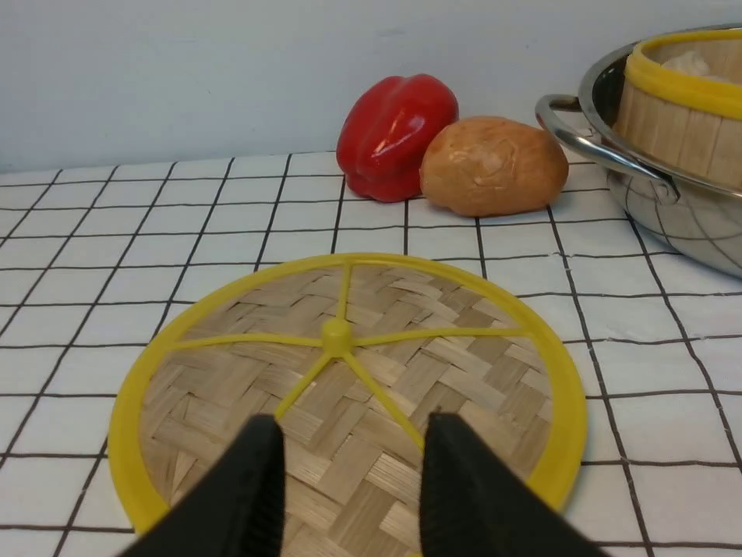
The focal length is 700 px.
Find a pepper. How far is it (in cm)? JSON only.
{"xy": [395, 133], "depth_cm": 45.2}
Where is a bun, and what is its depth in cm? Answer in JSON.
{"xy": [492, 164], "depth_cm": 42.0}
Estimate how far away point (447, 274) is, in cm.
38.9
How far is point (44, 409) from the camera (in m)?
0.348
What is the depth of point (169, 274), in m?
0.440
